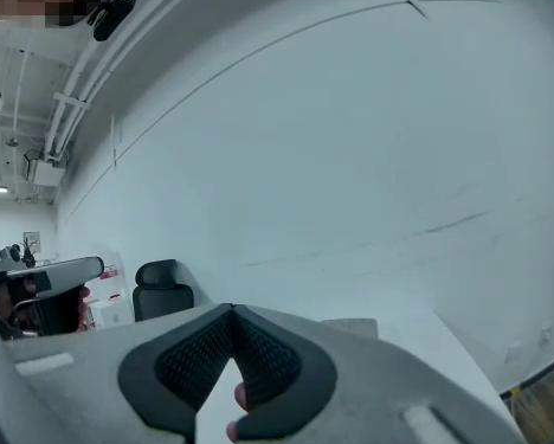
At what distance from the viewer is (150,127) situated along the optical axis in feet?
3.417

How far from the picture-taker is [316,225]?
0.720 meters

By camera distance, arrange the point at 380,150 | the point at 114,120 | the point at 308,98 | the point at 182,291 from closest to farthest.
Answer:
1. the point at 380,150
2. the point at 308,98
3. the point at 182,291
4. the point at 114,120

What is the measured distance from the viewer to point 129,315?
3.732ft

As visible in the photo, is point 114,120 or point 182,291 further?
point 114,120

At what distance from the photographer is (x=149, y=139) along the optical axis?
1.042m

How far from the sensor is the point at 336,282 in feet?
2.273

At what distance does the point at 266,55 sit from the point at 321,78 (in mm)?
360

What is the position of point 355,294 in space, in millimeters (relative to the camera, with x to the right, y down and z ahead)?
(312, 276, 670)

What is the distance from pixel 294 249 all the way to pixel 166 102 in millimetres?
1326

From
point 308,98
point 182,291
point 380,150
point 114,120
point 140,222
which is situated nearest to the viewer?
point 380,150

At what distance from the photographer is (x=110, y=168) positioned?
4.090ft

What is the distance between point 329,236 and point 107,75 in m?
2.005

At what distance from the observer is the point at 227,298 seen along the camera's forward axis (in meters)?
0.849

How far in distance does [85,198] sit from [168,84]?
1882mm

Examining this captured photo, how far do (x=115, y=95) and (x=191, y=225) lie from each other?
201.7 cm

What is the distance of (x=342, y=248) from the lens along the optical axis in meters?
0.688

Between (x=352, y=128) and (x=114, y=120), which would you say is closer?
(x=352, y=128)

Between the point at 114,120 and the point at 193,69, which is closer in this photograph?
the point at 193,69

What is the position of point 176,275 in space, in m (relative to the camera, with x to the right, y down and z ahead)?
(-0.583, 0.325, 0.931)

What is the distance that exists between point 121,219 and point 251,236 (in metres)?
1.262

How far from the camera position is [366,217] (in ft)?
2.175

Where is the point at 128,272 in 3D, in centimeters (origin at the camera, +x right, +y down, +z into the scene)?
(-122.8, 44.8, 115.4)
